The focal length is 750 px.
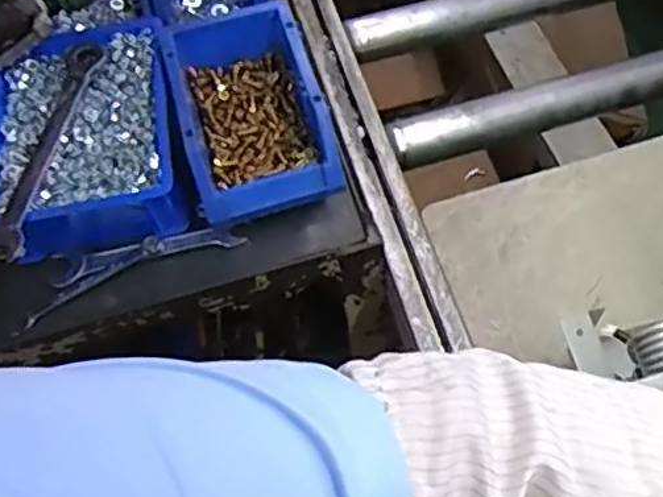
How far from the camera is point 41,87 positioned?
2.117 feet

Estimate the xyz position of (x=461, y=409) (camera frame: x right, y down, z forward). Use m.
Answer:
(0.052, 0.063, 0.294)

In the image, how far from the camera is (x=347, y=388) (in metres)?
0.287

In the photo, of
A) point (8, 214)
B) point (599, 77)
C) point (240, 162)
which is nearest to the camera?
point (8, 214)

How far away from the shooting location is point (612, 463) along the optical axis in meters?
0.295

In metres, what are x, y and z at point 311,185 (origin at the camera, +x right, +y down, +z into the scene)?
(-0.014, -0.050, 0.595)

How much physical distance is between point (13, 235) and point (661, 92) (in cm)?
59.2

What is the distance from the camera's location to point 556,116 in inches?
27.95

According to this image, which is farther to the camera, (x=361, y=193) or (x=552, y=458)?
(x=361, y=193)

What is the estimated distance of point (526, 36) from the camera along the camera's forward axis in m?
1.017

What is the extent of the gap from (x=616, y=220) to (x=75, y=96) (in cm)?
45.8

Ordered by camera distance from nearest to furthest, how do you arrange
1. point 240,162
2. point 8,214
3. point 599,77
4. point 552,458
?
point 552,458 → point 8,214 → point 240,162 → point 599,77

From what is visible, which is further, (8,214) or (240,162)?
(240,162)

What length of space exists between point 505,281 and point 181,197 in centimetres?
26.3

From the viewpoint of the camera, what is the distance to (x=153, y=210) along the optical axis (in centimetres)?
59.4

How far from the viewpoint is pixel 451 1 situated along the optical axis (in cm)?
74.8

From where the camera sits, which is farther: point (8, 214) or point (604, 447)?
point (8, 214)

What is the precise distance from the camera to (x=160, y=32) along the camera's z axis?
0.641 meters

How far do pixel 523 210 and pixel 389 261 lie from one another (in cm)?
12.2

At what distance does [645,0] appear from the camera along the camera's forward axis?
58.77 inches

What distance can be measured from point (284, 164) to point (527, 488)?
0.389 m

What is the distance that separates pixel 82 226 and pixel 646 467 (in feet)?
1.488

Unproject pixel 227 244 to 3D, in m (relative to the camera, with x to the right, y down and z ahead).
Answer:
(-0.081, -0.004, 0.608)
